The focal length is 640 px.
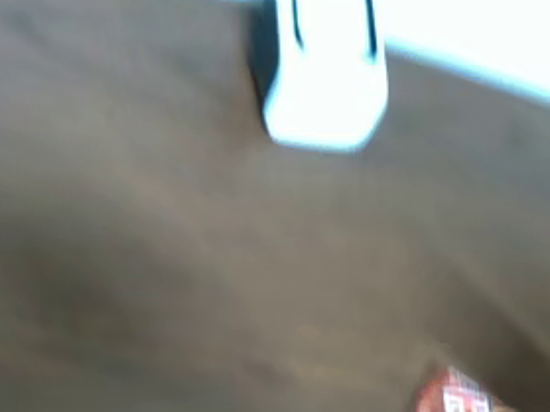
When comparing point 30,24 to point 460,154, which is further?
point 460,154

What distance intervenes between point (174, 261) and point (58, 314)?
74 mm

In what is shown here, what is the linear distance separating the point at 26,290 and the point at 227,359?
11.4 centimetres

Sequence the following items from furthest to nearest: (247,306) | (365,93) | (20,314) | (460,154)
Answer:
(460,154)
(365,93)
(247,306)
(20,314)

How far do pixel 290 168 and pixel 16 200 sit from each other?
0.186 meters

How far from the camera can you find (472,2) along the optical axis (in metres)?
0.592

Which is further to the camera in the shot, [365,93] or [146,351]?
[365,93]

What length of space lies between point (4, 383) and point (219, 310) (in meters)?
0.120

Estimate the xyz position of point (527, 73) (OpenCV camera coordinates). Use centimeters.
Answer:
(27.4, -14.4, 67.2)

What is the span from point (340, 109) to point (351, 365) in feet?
0.616

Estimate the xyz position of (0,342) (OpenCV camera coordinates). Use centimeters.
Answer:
(-13.5, 6.8, 33.6)

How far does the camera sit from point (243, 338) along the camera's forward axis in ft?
1.272

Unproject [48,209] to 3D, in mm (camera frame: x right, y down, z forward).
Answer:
(-128, 3, 388)

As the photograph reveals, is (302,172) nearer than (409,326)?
No

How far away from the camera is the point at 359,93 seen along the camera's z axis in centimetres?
47.1

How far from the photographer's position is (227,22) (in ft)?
1.799

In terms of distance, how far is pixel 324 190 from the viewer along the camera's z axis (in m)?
0.482

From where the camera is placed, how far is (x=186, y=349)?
37.0 centimetres

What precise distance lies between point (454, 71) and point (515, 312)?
0.275 metres

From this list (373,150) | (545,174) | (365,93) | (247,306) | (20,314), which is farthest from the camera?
(545,174)

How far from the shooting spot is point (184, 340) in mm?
373

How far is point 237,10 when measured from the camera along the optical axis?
0.562m

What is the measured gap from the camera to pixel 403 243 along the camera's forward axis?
1.583 feet
